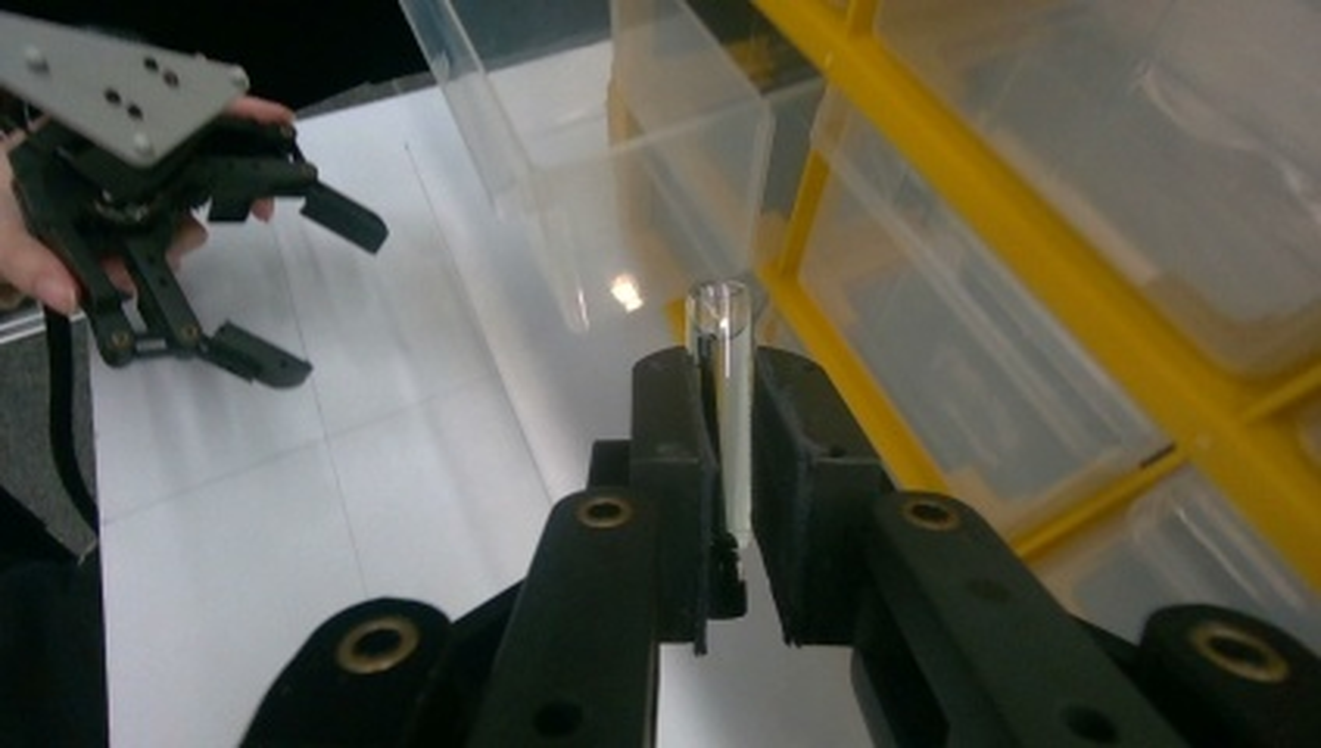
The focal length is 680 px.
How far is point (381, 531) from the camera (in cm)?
32.3
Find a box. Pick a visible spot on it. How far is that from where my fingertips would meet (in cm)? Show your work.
Where the fingertips would meet: at (713, 413), depth ≈ 11.2 cm
Box: at (1029, 428), depth ≈ 17.1 cm
Forward = object depth - fingertip depth = 17.1 - 11.2 = 5.9 cm
Right of the fingertips ≈ 8.5 cm
Down from the fingertips ≈ 0.8 cm
Total distance = sqrt(forward^2 + right^2 + down^2) = sqrt(5.9^2 + 8.5^2 + 0.8^2) = 10.4 cm
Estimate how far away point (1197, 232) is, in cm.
11.9
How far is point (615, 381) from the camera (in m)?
0.366
